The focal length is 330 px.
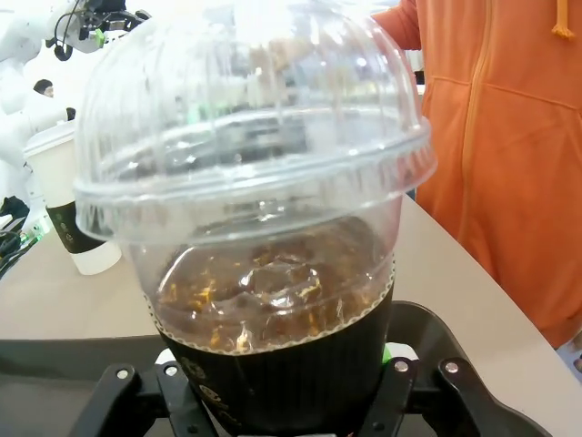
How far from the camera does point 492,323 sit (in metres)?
0.20

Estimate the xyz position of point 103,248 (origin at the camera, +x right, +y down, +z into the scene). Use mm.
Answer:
(-212, 26, 329)

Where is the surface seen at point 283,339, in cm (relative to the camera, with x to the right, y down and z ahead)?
(-0.2, 2.3, 6.4)

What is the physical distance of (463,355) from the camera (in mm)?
151

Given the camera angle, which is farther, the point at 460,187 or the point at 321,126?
the point at 460,187

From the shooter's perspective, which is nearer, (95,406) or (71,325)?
(95,406)

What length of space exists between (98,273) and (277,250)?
0.35 meters

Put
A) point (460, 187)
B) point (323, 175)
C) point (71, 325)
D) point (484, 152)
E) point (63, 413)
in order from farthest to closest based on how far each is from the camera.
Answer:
point (460, 187) > point (484, 152) > point (71, 325) > point (63, 413) > point (323, 175)

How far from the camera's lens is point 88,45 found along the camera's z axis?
57.7 centimetres

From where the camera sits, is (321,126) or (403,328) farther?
(403,328)

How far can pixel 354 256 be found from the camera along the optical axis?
69 millimetres

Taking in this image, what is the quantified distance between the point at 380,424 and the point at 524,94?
1.081 feet

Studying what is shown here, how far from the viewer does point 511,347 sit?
17.3 cm

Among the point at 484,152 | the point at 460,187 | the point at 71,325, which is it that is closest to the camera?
the point at 71,325

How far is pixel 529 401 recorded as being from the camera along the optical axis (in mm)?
135

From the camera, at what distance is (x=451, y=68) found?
0.34 m

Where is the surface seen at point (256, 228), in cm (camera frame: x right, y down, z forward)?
(-0.6, 0.0, 6.1)

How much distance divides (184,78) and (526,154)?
1.102 feet

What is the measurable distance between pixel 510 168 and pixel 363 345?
0.31 meters

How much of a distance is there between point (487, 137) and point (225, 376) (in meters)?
0.35

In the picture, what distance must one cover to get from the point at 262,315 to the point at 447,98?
0.39 metres

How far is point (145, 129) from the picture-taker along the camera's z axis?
60mm

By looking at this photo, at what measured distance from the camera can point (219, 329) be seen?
2.57 inches
